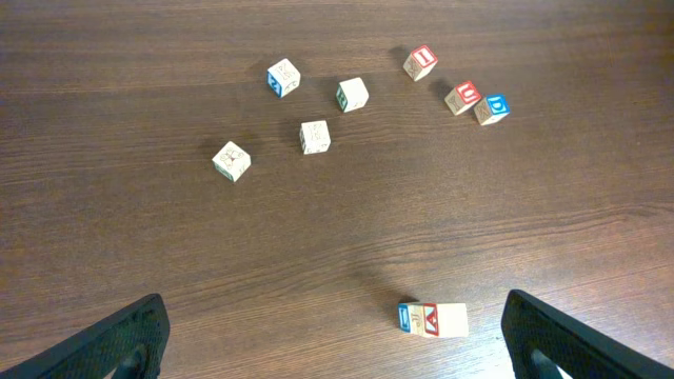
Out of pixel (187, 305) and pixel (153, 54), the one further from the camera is pixel (153, 54).
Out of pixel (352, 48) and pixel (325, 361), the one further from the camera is pixel (352, 48).
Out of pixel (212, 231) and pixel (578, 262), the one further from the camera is pixel (578, 262).
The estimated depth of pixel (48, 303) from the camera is 33.9 cm.
